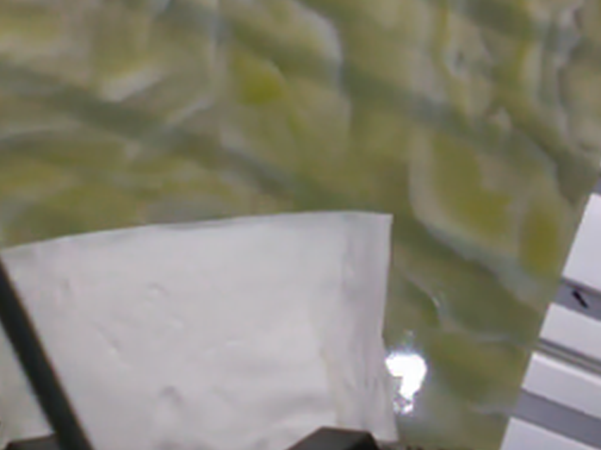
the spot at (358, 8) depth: 35 cm
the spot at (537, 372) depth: 37 cm
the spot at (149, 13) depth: 34 cm
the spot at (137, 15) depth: 34 cm
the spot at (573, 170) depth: 37 cm
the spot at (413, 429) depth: 36 cm
